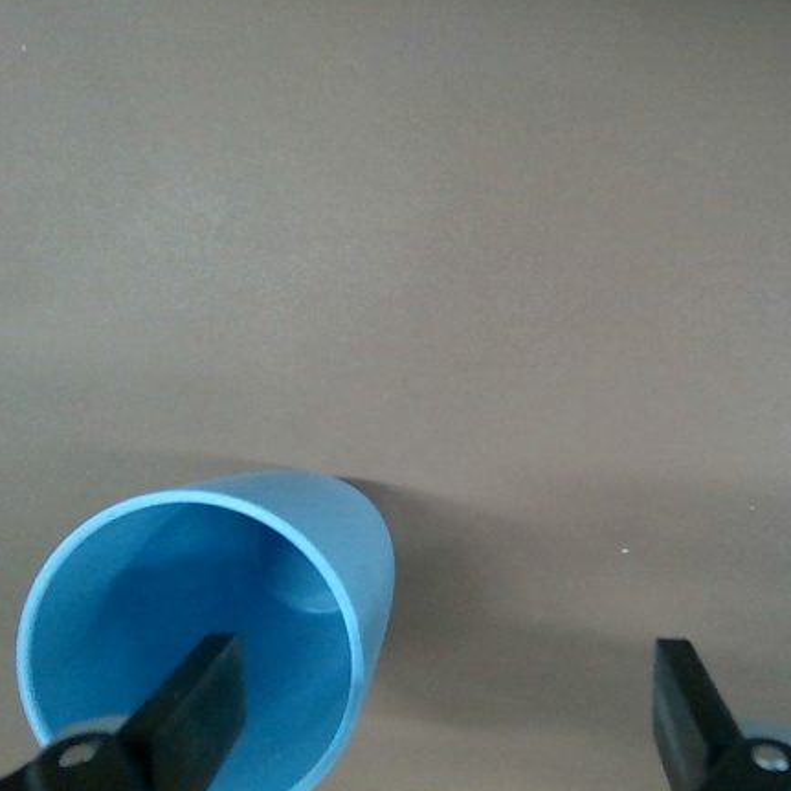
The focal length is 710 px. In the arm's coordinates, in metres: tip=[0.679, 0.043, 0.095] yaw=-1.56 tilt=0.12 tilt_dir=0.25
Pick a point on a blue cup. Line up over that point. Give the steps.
Blue cup: pixel (279, 558)
Going straight down, the gripper lands at: (478, 557)
Offset right in the image ≈ -0.074 m
Offset up in the image ≈ 0.001 m
Image right, in the arm's axes = (cos(yaw), sin(yaw)) = (cos(-1.56), sin(-1.56)) = (0.011, -1.000)
Image up, in the arm's axes = (-sin(yaw), cos(yaw)) = (1.000, 0.011)
Move = offset right * image right + offset up * image up = -0.074 * (0.011, -1.000) + 0.001 * (1.000, 0.011) = (0.000, 0.074) m
Goal = tip + move = (0.679, 0.043) + (0.000, 0.074) = (0.679, 0.117) m
Distance to move = sqrt(0.000^2 + 0.074^2) = 0.074 m
Lined up before the move (within 0.02 m)? 0.074 >= 0.02, so no
